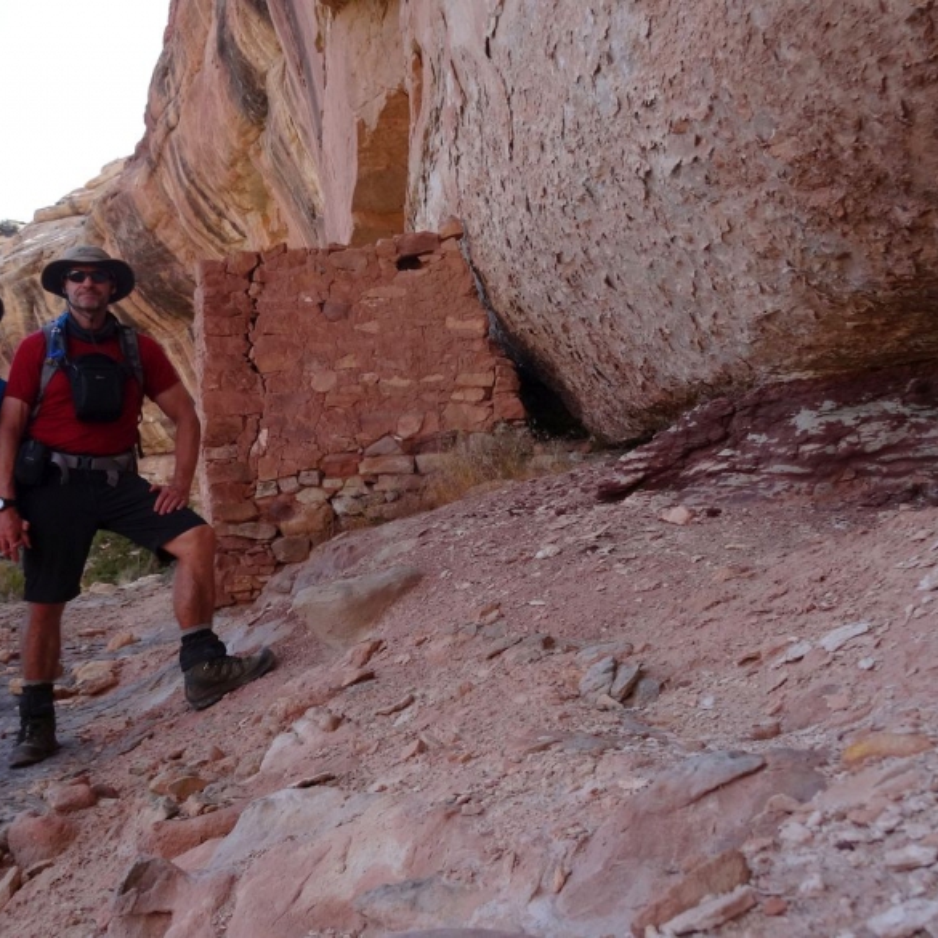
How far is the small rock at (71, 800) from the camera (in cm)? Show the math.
Endpoints: (46, 802), (96, 792)
Real size ≈ 12.5 cm
Size in the image = √((96 - 46)² + (802 - 792)²) = 51 px
Focal length ≈ 1040 px
Depth = focal length × real size / size in the image = 1040 × 12.5 / 51 = 254.9 cm
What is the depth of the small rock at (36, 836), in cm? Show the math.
Endpoints: (3, 836), (76, 836)
Real size ≈ 16.3 cm
Size in the image = 76 - 3 = 73 px
Depth = focal length × real size / size in the image = 1040 × 16.3 / 73 = 232.2 cm
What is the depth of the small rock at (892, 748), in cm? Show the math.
Endpoints: (839, 758), (931, 739)
Real size ≈ 12.0 cm
Size in the image = √((931 - 839)² + (758 - 739)²) = 94 px
Depth = focal length × real size / size in the image = 1040 × 12.0 / 94 = 132.8 cm
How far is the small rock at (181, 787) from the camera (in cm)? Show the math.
Endpoints: (150, 789), (206, 785)
Real size ≈ 12.8 cm
Size in the image = √((206 - 150)² + (789 - 785)²) = 56 px
Depth = focal length × real size / size in the image = 1040 × 12.8 / 56 = 237.7 cm
